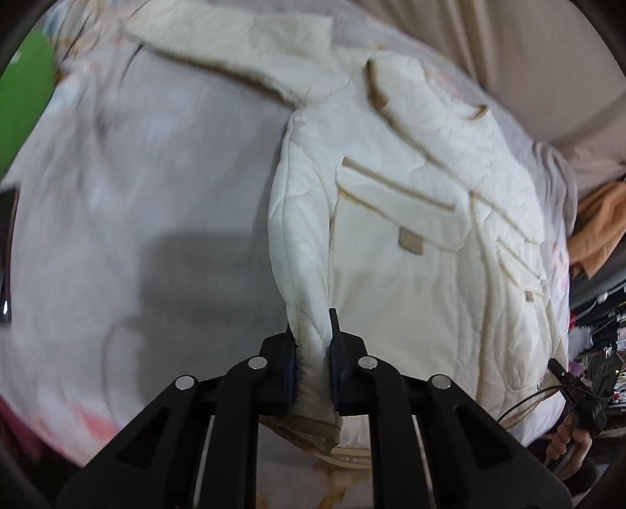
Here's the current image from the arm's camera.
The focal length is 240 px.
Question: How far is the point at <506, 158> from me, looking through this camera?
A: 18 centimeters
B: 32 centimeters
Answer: B

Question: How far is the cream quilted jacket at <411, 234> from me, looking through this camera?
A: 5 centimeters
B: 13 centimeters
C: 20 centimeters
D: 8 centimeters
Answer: C

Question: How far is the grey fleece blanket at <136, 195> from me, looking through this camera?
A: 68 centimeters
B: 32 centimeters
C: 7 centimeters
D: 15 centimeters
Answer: D

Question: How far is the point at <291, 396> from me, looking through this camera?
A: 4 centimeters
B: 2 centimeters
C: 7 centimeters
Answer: C

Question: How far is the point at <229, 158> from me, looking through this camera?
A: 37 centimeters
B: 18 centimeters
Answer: B

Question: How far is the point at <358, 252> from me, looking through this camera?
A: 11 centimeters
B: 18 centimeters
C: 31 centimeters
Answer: B

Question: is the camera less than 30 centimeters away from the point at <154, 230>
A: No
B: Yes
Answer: B

